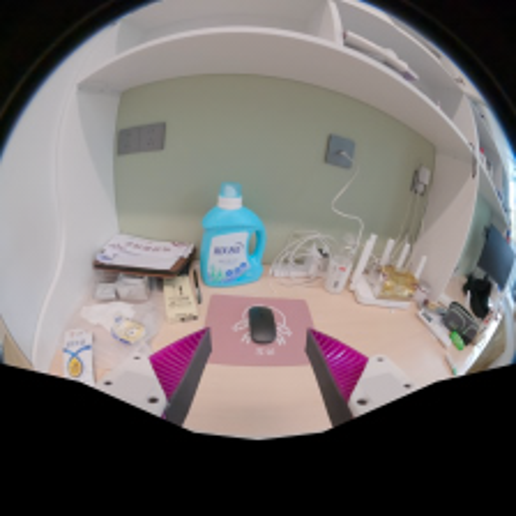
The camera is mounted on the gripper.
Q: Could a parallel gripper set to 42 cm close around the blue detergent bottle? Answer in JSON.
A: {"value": true}
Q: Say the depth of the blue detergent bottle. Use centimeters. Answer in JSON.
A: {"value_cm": 52.0}
